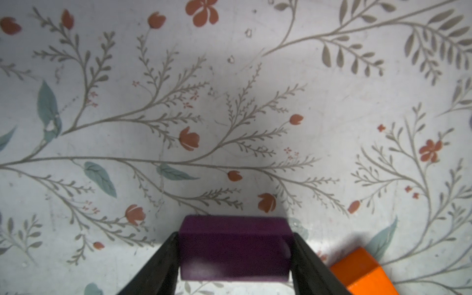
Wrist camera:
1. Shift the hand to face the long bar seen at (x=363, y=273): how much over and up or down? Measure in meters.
Right 0.07 metres, then down 0.01 metres.
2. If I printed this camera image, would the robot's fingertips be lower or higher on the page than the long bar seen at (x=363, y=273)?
Higher.
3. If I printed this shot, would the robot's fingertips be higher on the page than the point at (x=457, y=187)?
No.
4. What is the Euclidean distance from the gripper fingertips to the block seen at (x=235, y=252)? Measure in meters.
0.01 metres.
